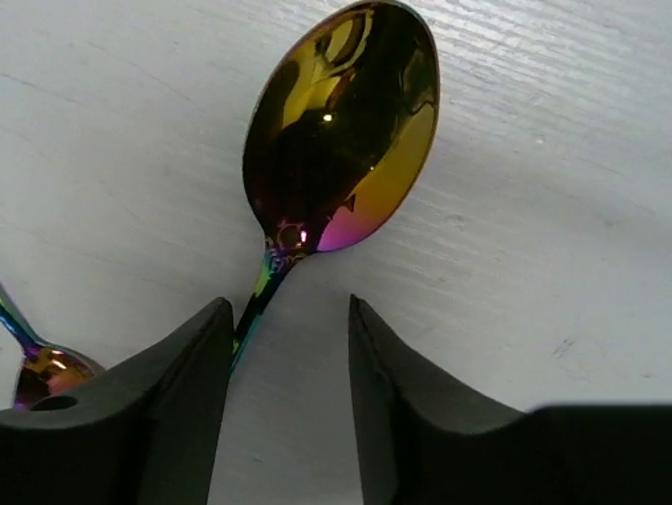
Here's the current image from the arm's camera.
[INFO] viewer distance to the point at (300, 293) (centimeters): 15
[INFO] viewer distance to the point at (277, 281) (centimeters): 14
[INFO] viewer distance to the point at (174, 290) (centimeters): 15
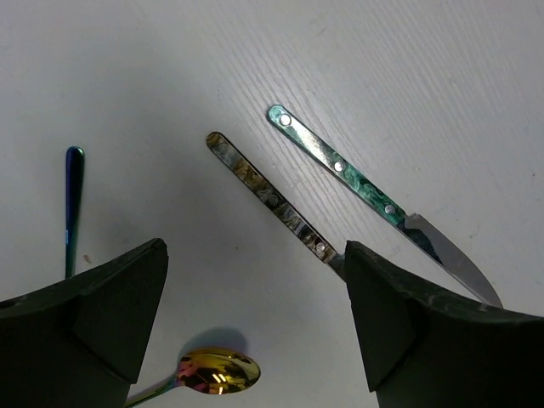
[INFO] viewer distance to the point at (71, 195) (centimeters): 22
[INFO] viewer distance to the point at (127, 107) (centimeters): 21
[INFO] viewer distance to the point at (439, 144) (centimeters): 22
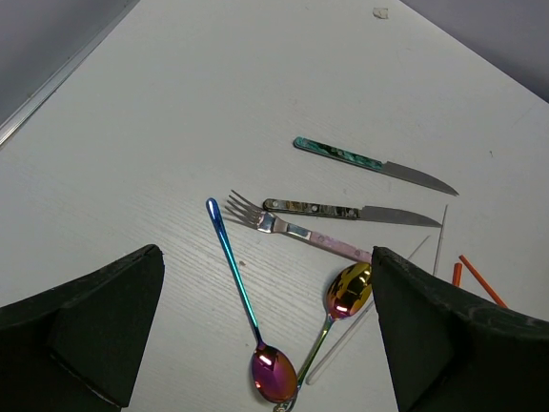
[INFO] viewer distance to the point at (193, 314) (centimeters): 35
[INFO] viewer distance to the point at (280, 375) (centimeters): 34
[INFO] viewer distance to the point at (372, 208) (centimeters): 45
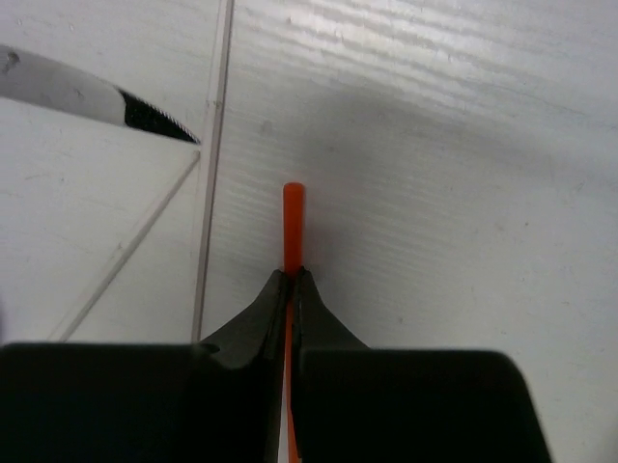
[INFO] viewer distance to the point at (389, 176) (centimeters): 13
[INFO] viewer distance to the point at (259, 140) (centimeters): 13
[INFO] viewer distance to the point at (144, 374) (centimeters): 3
